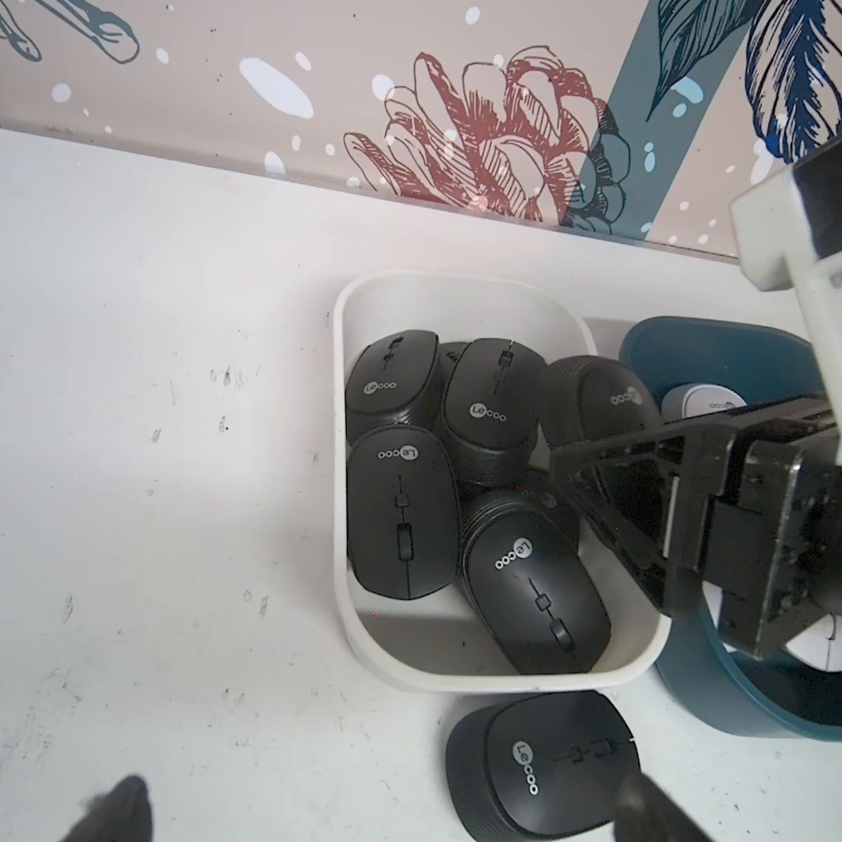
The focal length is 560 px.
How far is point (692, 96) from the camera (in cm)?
46.7
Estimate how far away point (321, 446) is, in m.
0.361
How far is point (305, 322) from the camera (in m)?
0.414
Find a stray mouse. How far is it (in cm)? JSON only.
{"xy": [540, 771], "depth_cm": 25.2}
